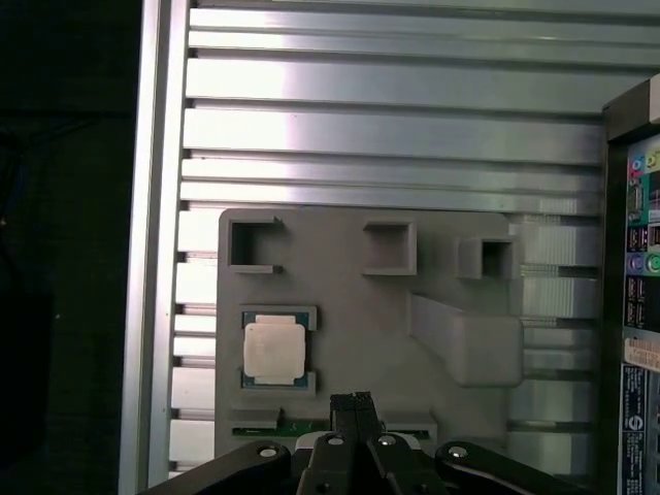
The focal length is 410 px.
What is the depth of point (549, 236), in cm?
31.4
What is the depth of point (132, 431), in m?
0.310
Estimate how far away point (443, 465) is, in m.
0.106
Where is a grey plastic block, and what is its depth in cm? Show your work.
Pixel: (480, 348)
Edges: (456, 381), (471, 314)
Apparent size = sqrt((471 - 456)^2 + (381 - 314)^2) = 69 px
Real size: about 2.8 cm
Depth = focal length * real size / apparent size = 410 * 2.8 / 69 = 16.6 cm
